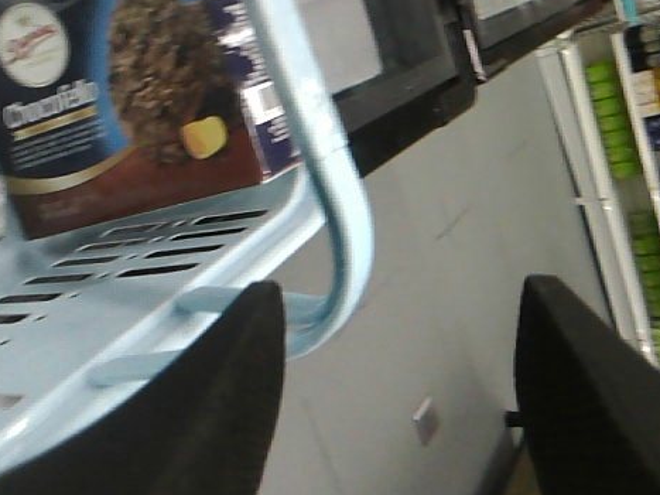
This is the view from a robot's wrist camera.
1. Of the light blue basket at [110, 309] and the point at [125, 82], which is nearer to your fingertips? Reply in plain English.
The closer one is the light blue basket.
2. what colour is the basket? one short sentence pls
The basket is light blue.
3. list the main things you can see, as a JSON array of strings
["plastic basket", "food box", "gripper fingers", "floor", "shelves with green items"]
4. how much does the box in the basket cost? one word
Unknown
